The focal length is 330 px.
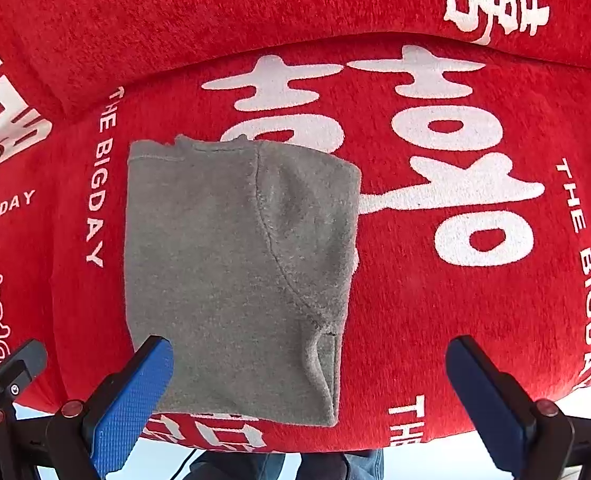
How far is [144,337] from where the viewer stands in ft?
0.930

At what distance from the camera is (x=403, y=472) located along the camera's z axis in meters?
0.781

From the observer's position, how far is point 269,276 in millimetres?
277

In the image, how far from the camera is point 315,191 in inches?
11.24

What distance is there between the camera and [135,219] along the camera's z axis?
0.306 metres

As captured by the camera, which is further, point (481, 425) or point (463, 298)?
point (463, 298)

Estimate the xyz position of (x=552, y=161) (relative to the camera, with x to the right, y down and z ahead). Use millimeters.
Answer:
(322, -101, 306)

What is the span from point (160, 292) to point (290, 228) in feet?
0.445

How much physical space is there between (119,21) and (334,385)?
1.516ft

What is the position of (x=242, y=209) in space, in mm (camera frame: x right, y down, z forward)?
(-48, -27, 291)

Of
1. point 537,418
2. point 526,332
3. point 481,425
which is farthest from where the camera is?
point 526,332

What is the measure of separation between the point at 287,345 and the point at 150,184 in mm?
212

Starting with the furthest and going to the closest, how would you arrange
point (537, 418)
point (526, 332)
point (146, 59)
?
point (146, 59), point (526, 332), point (537, 418)

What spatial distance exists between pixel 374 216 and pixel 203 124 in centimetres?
23.5

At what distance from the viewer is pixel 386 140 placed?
0.333 metres

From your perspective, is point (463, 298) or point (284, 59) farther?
point (284, 59)

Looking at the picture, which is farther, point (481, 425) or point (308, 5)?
point (308, 5)

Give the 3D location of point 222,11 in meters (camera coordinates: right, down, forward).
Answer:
(-0.084, -0.251, 0.288)

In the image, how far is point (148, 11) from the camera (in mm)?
273

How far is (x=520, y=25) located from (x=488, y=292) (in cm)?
34.9

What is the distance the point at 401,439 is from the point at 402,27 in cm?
47.8

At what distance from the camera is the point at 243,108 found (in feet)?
1.211

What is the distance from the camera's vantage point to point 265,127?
35.7cm
